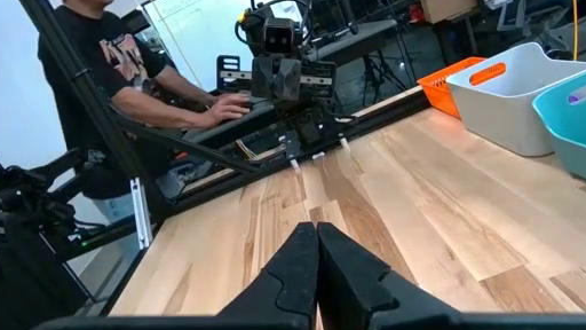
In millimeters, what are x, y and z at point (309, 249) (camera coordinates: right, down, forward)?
(4, 19, 83)

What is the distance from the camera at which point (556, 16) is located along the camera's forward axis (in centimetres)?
308.7

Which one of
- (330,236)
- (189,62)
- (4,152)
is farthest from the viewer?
(189,62)

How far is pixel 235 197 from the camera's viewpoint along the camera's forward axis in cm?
73.0

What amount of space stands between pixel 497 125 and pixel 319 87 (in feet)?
0.838

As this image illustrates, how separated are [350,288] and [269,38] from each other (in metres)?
0.551

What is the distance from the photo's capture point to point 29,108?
261.4 centimetres

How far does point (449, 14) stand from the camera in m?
2.231

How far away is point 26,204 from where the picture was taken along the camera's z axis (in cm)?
74.4

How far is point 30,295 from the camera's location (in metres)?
2.133

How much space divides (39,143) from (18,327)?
1250mm

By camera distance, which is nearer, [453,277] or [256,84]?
[453,277]

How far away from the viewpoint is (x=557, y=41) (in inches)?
120.23

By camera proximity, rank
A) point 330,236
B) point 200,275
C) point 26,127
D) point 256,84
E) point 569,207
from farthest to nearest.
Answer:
point 26,127
point 256,84
point 200,275
point 569,207
point 330,236

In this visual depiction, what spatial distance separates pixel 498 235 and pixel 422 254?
0.230 feet

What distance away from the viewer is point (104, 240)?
0.806 meters

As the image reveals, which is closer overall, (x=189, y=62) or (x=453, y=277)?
(x=453, y=277)

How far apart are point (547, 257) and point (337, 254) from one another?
0.299m

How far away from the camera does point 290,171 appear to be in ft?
2.420

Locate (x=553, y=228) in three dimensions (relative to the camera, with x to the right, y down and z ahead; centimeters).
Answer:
(22.8, 5.6, 32.6)

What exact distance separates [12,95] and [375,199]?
115.33 inches

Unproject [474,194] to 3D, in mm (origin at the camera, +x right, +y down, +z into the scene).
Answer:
(204, 33, 420)

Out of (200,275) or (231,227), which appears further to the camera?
(231,227)
